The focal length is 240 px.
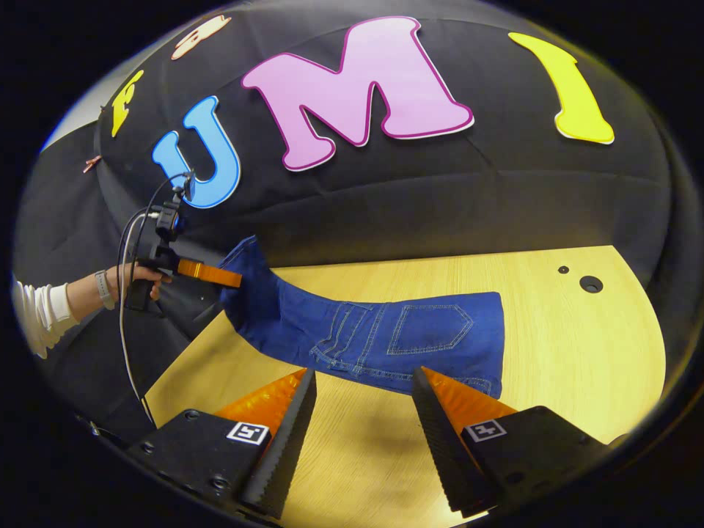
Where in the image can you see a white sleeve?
(44, 312)

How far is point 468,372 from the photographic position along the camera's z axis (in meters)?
0.25

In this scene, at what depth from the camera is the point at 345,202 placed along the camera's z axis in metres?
0.45

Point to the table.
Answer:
(568,345)

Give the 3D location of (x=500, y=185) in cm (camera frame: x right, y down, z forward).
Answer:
(26.1, -15.9, 33.4)

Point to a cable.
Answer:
(125,345)

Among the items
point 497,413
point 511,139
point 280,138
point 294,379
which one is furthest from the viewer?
point 280,138

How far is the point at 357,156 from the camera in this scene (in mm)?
371

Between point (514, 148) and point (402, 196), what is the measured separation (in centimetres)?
23.3

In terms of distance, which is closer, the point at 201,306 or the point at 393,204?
the point at 393,204

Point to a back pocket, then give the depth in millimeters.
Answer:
(433,326), 352 millimeters

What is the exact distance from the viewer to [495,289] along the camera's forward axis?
379mm

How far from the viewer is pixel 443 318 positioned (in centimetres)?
35.9

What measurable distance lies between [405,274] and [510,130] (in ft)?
1.32

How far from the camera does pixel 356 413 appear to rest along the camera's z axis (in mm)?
265

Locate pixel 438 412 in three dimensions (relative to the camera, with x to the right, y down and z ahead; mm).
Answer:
(42, 82, 87)

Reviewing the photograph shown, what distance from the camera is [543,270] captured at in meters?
0.36

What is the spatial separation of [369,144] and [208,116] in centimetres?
37.0

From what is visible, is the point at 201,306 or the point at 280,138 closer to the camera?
the point at 280,138

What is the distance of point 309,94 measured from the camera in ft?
0.96

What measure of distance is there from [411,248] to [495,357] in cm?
32.4
